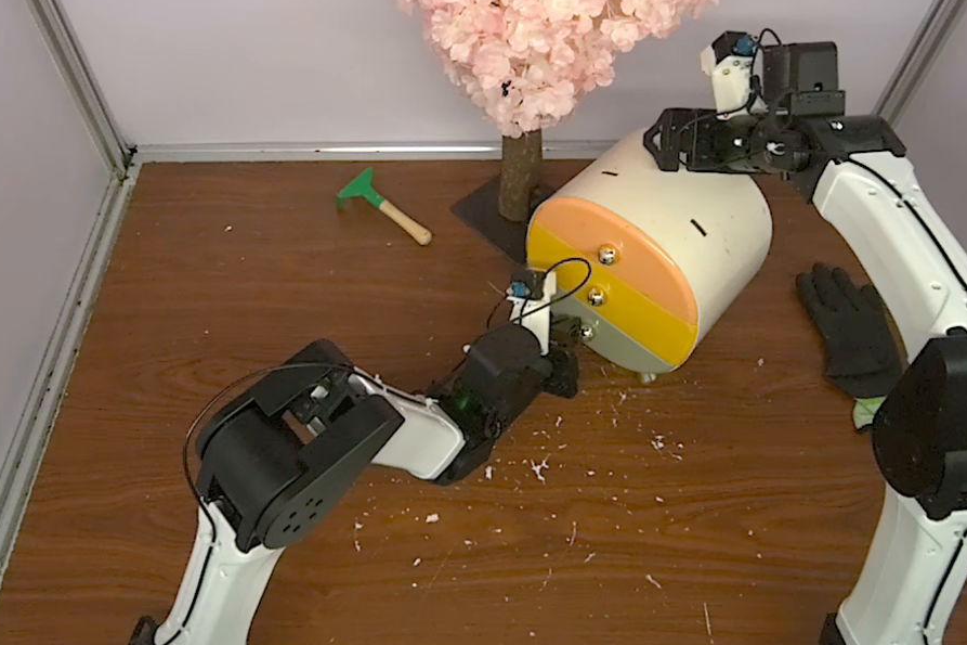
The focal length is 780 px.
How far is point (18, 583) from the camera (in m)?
0.845
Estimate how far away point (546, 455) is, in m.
0.916
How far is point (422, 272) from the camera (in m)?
1.088
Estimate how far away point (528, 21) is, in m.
0.717
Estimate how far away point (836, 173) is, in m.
0.621
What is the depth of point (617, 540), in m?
0.856
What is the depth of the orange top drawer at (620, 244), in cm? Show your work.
Endpoints: (548, 198), (691, 289)
Physical size ≈ 19.3 cm
Size in pixels = √((691 - 548)² + (289 - 198)²) = 169 px
Depth = focal length · physical size / size in pixels = 780 · 19.3 / 169 = 89.1 cm
